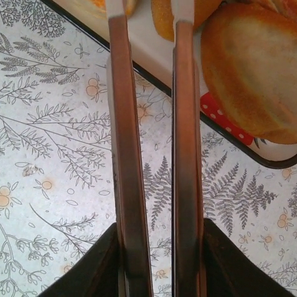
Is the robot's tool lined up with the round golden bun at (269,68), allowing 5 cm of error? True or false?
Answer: False
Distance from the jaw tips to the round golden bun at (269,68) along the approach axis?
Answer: Roughly 12 cm
